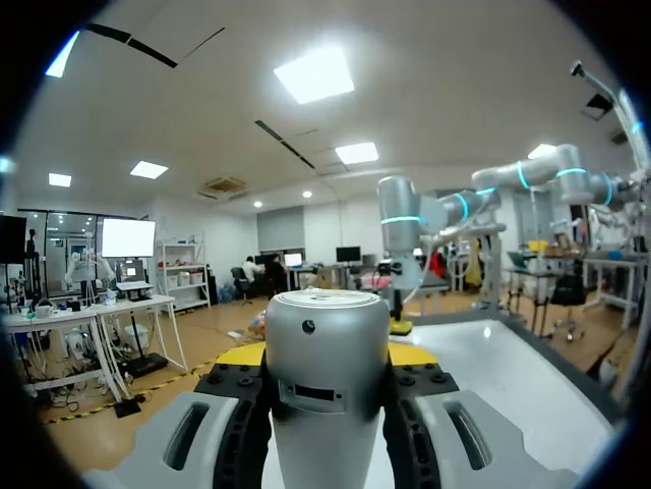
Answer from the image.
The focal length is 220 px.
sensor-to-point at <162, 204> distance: 3.58 m
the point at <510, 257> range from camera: 1.91 m
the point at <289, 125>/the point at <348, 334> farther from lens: the point at <289, 125>
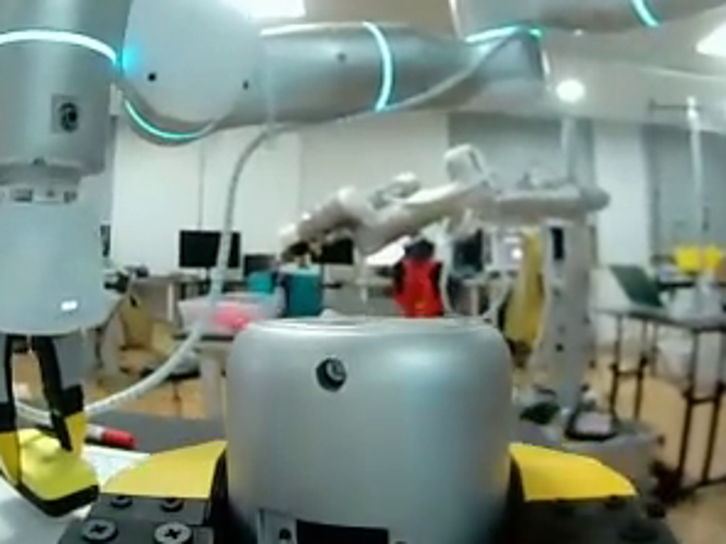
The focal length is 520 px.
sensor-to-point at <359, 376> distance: 0.07 m
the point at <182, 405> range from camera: 2.88 m
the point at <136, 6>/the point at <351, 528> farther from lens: the point at <136, 6>
